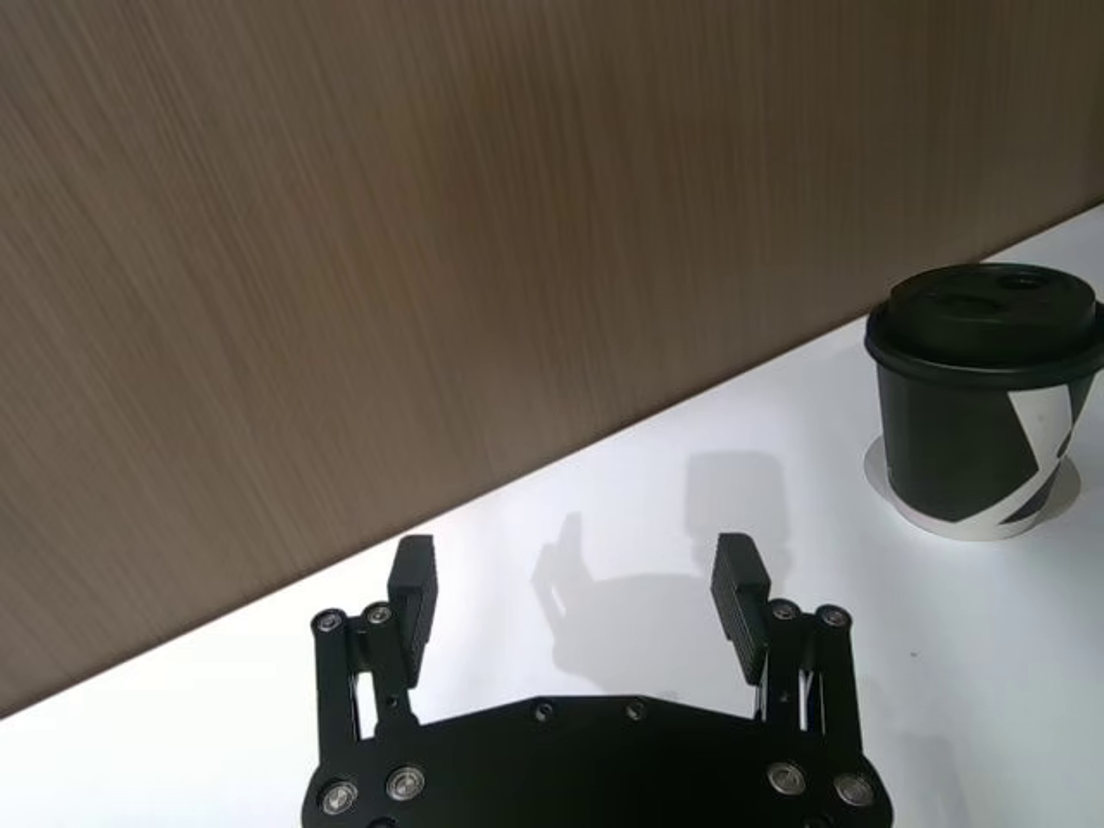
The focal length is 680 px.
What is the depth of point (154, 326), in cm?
30.4
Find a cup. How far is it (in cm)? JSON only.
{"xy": [984, 416], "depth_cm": 26.0}
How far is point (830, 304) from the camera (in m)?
0.494
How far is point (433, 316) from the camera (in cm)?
36.2
